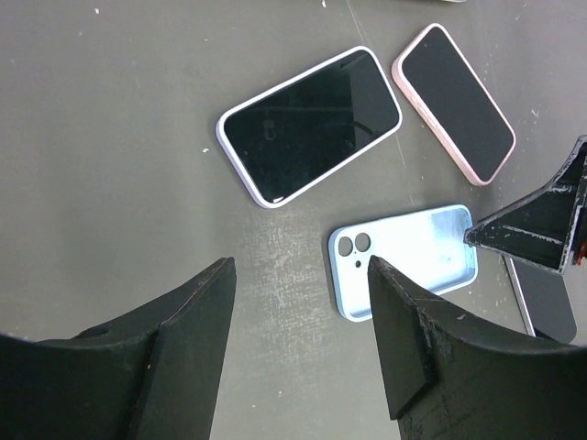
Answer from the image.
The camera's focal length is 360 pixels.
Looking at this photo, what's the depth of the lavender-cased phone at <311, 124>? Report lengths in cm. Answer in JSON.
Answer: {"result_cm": 27.0}
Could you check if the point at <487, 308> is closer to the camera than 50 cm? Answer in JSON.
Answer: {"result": true}
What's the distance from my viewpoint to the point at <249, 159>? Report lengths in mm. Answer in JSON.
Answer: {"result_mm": 250}
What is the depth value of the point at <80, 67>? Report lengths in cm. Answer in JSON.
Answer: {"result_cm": 21.9}
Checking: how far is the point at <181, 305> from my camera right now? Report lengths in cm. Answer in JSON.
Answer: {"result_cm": 9.3}
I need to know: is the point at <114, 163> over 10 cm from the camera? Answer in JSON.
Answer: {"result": true}
